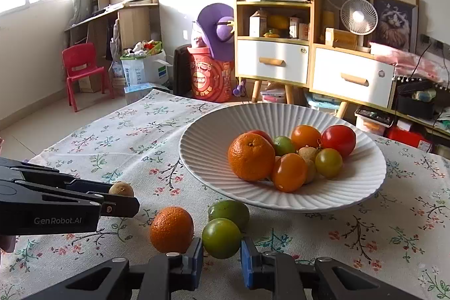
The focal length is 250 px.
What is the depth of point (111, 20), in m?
1.382
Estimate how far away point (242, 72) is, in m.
1.131
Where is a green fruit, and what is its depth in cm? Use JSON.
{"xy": [222, 235], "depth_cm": 13.4}
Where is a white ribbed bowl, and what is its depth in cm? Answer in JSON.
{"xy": [203, 145], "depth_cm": 24.6}
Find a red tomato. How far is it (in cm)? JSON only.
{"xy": [339, 137], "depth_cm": 22.0}
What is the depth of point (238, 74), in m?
1.144
